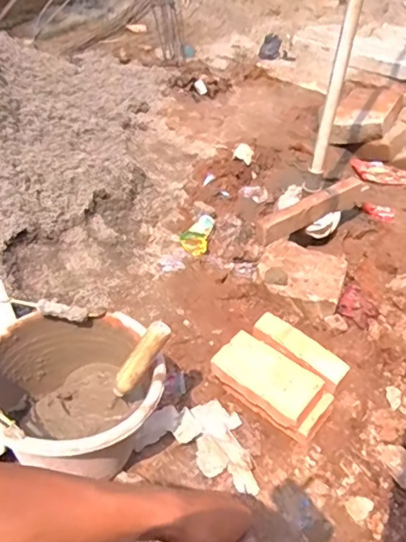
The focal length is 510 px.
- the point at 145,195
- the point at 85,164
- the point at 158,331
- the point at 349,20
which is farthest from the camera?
the point at 145,195

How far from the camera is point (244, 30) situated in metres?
2.245

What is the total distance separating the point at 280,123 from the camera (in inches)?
69.94

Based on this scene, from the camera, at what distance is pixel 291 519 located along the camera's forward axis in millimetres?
819

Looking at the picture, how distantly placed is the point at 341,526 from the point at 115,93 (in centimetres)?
137.2

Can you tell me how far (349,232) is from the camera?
135.2cm

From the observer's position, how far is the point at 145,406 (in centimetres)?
72.5

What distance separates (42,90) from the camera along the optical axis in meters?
1.278

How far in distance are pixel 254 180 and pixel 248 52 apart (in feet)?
3.150

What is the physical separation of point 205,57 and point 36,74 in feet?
3.109

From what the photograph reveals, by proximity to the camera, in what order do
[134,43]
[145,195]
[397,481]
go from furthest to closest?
[134,43], [145,195], [397,481]

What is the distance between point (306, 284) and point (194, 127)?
81.1cm

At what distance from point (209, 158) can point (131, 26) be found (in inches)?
38.29

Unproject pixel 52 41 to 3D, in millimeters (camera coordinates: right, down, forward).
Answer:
(-622, -945, 2020)

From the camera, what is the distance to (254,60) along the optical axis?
2112 millimetres

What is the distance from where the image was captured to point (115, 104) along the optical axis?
1.553 metres

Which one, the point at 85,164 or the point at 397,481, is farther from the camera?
the point at 85,164

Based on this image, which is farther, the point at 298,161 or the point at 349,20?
the point at 298,161

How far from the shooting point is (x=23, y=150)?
1106 mm

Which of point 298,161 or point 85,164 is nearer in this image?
point 85,164

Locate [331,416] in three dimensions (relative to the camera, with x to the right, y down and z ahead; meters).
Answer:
(0.240, 0.270, 0.965)

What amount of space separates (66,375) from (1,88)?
2.236 ft

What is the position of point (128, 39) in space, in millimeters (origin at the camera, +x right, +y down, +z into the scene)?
(-317, -988, 2093)
